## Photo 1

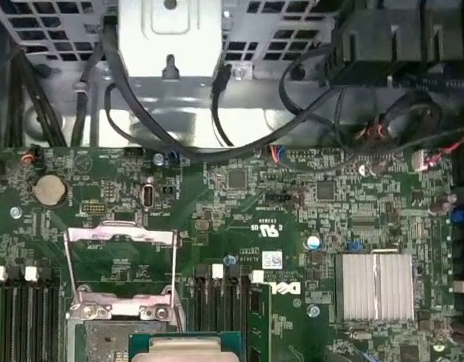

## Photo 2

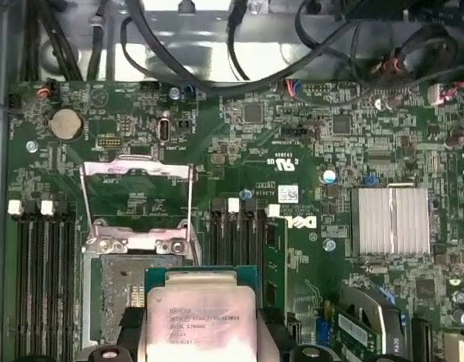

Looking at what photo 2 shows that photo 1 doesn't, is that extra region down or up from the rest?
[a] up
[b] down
[b] down
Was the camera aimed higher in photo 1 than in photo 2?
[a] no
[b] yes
[b] yes
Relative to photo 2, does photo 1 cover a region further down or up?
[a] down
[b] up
[b] up
